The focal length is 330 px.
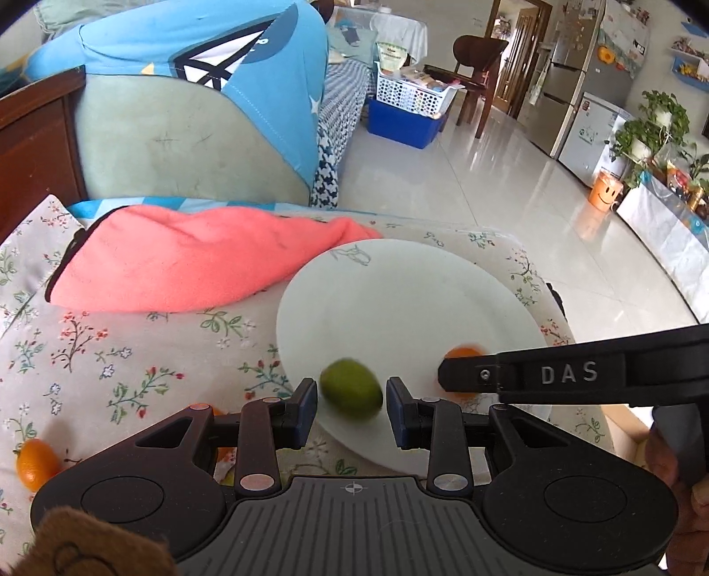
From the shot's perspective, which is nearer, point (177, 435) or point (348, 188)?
point (177, 435)

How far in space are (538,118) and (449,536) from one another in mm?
3656

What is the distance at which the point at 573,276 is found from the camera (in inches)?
41.40

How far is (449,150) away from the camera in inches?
67.23

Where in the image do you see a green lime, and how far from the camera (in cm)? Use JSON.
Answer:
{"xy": [352, 392], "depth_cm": 14.4}

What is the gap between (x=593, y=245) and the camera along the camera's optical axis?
1.32 m

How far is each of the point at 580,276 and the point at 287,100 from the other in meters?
1.24

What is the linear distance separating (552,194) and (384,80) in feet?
3.88

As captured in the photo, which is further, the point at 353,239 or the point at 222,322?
the point at 353,239

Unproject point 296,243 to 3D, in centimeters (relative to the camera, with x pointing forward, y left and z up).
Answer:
(26.5, 4.8, 5.1)

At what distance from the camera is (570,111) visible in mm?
2035

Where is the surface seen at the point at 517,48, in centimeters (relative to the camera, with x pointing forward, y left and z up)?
(322.3, -232.3, 369.2)

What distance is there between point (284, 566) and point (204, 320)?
20.5 cm

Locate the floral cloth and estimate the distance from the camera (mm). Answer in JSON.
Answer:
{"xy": [132, 354], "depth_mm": 184}

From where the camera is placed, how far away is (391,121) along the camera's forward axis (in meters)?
1.54

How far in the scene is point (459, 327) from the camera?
9.88 inches

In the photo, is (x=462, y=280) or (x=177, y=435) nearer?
(x=177, y=435)

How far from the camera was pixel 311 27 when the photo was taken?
232 mm

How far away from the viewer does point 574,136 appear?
207.9 cm
